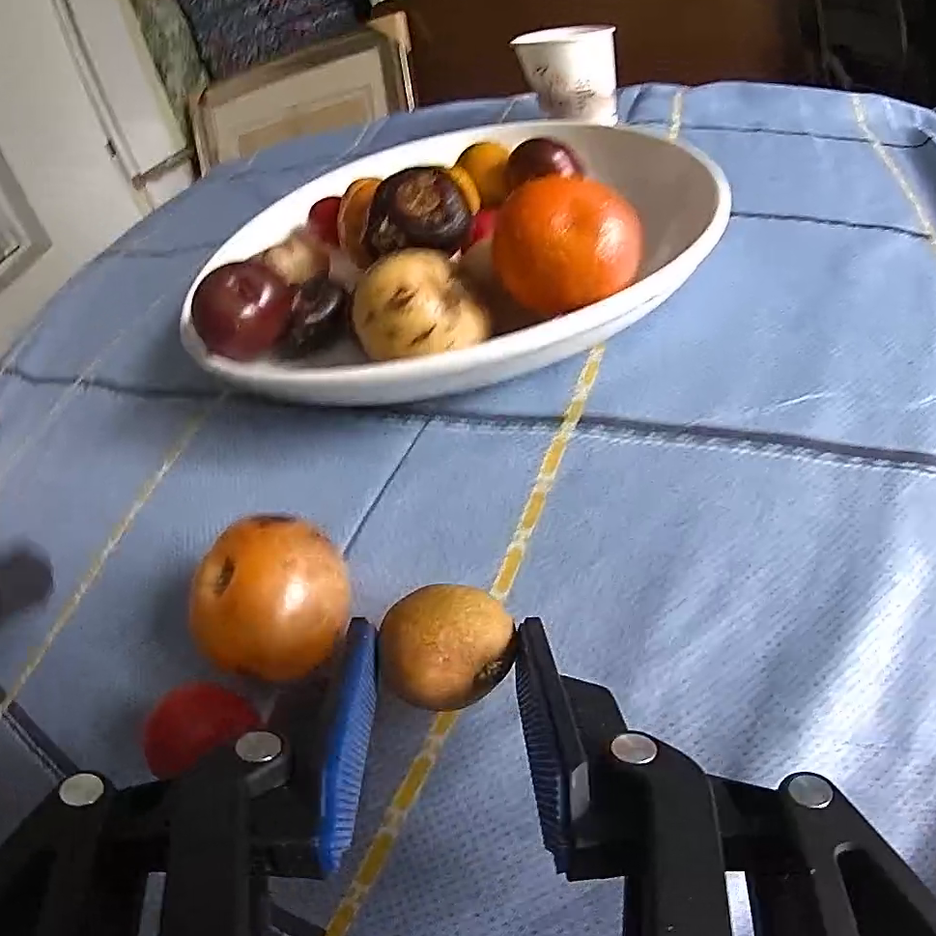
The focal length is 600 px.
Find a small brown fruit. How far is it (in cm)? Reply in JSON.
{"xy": [446, 644], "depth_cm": 11.1}
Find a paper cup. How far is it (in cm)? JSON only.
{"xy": [570, 65], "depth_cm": 32.8}
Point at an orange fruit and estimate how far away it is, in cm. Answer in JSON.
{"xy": [565, 239], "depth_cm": 15.9}
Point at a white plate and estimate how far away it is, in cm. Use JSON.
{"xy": [677, 186], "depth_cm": 23.9}
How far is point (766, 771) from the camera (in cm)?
10.5
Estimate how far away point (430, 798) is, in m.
0.123
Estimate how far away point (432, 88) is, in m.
1.109
